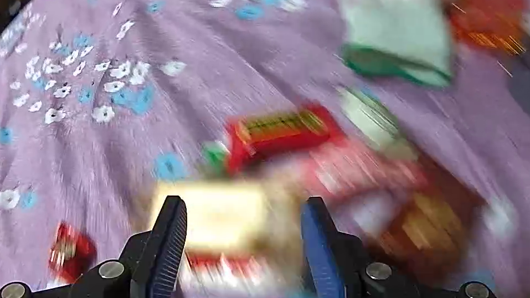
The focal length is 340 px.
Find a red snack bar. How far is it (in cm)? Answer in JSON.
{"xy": [254, 137], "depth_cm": 19.3}
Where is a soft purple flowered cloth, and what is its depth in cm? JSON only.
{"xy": [101, 95], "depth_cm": 29.0}
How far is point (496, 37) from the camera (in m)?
0.182
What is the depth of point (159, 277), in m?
0.079
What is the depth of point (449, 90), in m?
0.190
